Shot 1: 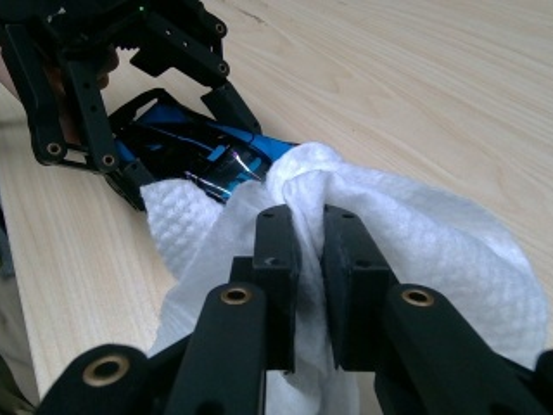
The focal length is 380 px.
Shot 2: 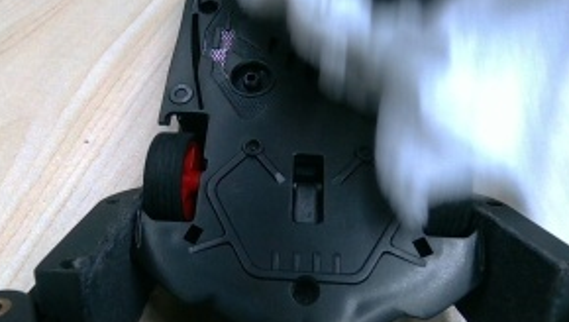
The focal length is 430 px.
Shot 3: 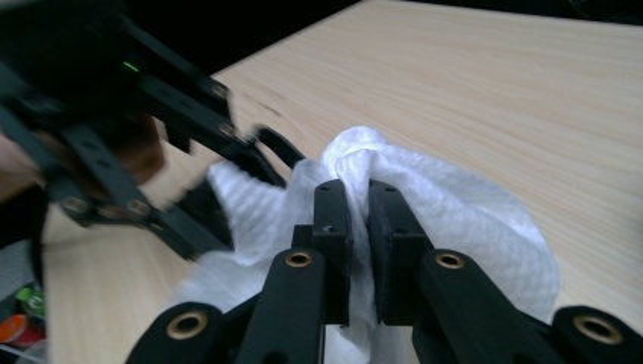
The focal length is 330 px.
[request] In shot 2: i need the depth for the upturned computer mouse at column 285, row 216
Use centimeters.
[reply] 8
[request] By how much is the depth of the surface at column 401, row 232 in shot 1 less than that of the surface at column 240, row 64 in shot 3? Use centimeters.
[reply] 42
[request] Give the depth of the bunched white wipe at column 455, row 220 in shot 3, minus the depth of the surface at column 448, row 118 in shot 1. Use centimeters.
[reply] -14
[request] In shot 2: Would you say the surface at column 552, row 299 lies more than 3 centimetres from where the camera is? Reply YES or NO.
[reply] YES
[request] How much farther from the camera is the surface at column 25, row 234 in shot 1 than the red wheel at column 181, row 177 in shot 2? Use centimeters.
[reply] 14
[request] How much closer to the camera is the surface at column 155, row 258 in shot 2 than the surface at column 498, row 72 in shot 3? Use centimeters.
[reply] 27
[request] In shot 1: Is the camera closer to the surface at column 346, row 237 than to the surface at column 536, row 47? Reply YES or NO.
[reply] YES
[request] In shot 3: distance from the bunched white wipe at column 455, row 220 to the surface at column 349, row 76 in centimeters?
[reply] 34
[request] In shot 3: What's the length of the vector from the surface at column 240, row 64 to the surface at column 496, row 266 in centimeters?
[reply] 51
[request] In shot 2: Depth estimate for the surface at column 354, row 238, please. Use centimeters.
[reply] 7
